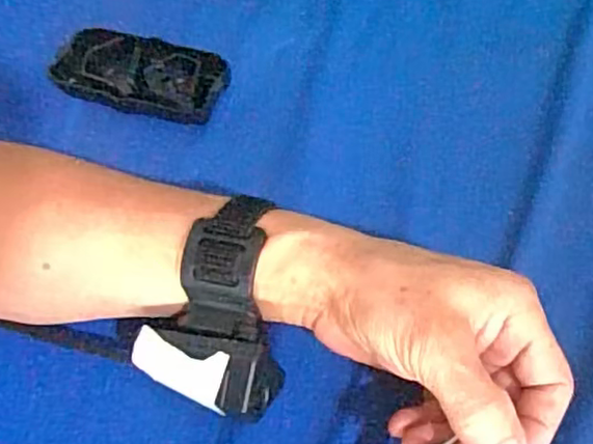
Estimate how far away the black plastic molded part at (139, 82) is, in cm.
43.8
